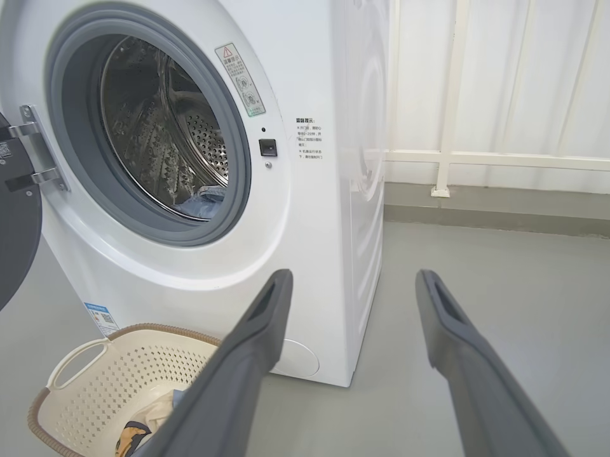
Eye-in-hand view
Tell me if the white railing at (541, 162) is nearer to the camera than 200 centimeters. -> Yes
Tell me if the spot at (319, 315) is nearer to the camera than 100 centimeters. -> Yes
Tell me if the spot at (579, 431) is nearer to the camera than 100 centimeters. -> Yes
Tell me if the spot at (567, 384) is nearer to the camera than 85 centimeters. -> Yes
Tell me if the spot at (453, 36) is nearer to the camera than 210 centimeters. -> Yes
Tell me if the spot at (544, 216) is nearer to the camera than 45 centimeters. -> No
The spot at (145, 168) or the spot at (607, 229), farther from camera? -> The spot at (607, 229)
